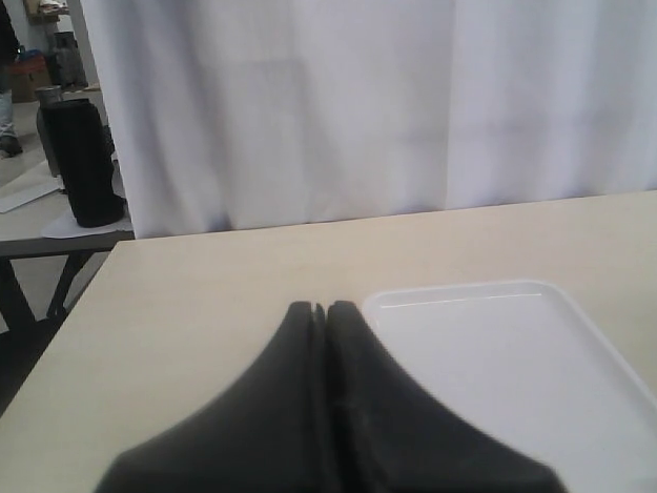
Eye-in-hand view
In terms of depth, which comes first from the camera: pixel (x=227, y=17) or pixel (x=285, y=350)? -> Pixel (x=285, y=350).
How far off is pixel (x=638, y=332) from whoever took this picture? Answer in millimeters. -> 467mm.
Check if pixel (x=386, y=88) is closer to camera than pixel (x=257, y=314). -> No.
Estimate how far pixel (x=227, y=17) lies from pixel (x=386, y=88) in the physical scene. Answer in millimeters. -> 209mm.
